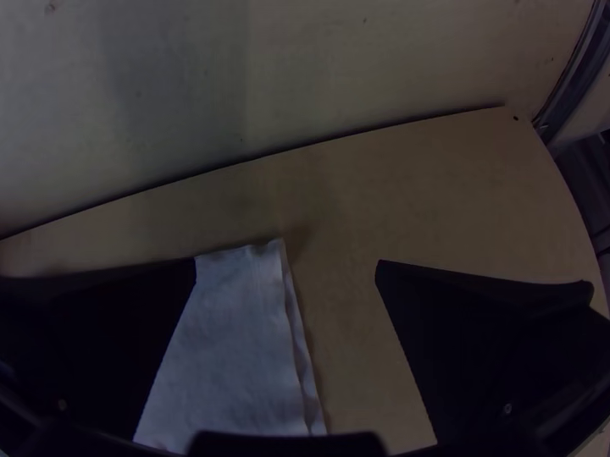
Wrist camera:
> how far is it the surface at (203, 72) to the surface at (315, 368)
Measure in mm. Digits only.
216
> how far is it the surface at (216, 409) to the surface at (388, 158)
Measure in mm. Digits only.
238
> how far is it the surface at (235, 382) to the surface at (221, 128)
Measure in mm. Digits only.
197
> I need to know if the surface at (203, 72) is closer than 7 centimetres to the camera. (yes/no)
no
